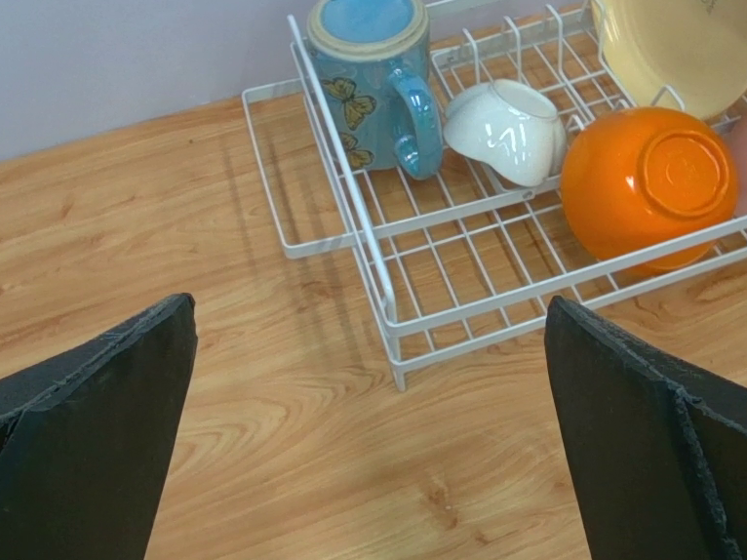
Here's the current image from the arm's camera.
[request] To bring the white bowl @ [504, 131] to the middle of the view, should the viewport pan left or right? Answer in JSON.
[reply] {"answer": "right"}
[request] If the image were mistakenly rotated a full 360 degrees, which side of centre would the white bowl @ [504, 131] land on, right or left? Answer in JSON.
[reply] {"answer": "right"}
